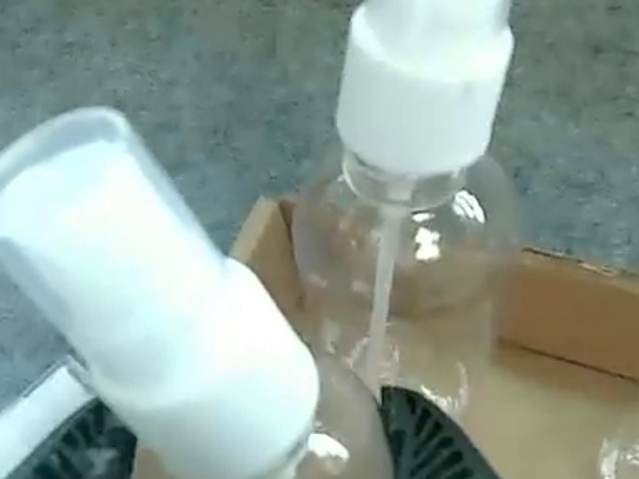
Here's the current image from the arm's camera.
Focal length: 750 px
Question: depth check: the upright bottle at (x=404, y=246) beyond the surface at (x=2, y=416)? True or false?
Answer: False.

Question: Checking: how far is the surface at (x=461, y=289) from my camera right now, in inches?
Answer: 5.2 in.

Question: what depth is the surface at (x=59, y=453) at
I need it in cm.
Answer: 9.7 cm.

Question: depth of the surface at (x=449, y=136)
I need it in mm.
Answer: 105 mm.

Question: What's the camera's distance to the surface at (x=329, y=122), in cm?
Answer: 26.3 cm.

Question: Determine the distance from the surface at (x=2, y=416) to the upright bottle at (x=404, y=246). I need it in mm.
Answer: 125 mm.

